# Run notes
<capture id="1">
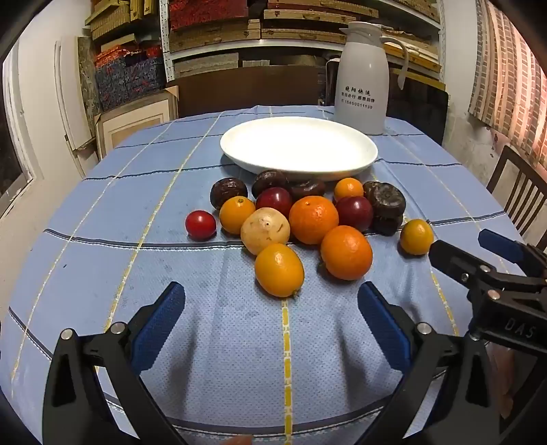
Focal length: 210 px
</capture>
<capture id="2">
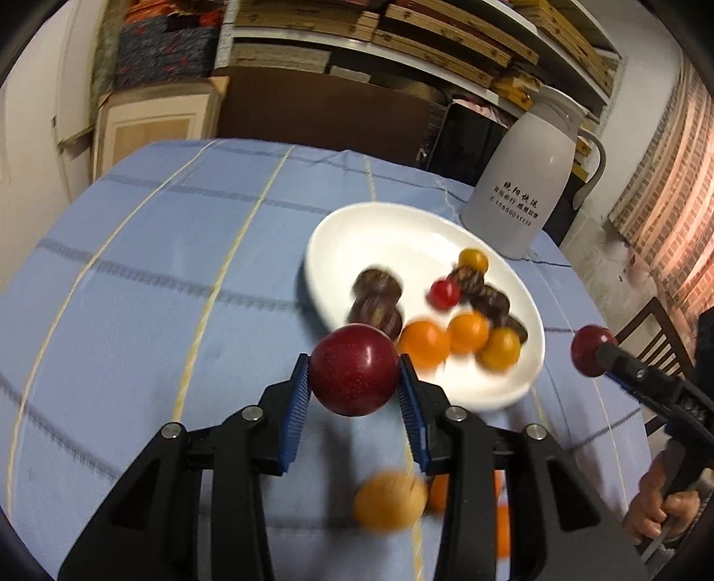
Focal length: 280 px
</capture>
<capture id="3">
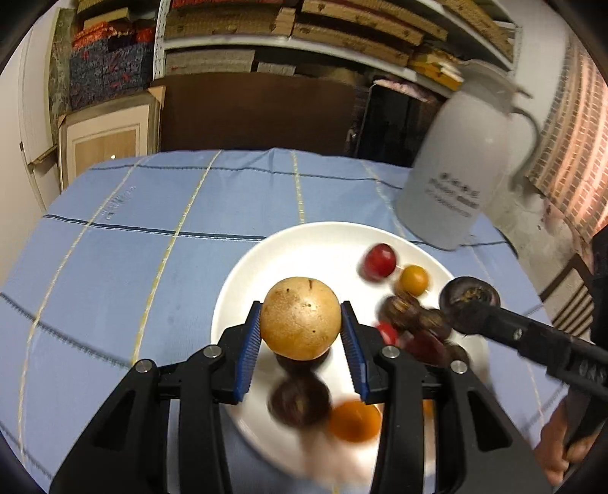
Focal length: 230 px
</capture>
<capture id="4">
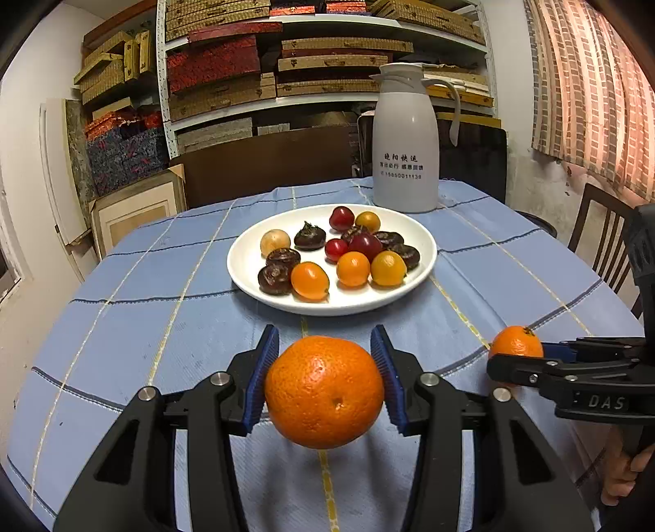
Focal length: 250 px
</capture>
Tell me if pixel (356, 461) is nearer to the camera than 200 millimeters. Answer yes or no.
Yes.
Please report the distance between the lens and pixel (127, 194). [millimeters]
977 millimeters.
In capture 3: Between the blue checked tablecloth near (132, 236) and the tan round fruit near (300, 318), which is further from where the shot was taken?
The blue checked tablecloth.
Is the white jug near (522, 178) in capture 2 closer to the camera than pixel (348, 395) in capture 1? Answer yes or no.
No.
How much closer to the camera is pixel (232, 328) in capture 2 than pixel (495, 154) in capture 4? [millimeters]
961 millimeters.
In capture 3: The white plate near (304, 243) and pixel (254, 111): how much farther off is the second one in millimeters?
593 millimeters.
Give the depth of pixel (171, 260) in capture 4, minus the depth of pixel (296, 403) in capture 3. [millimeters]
256 millimeters.
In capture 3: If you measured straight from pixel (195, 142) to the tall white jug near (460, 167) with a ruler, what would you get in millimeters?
973 millimeters.
